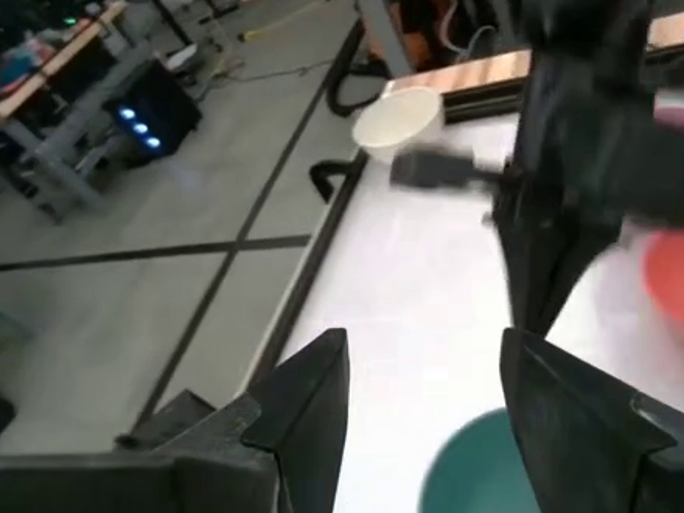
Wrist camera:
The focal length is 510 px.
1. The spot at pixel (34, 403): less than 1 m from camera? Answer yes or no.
no
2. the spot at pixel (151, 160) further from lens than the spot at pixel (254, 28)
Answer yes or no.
no
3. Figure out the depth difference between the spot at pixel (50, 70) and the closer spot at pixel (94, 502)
Roughly 2.93 m.
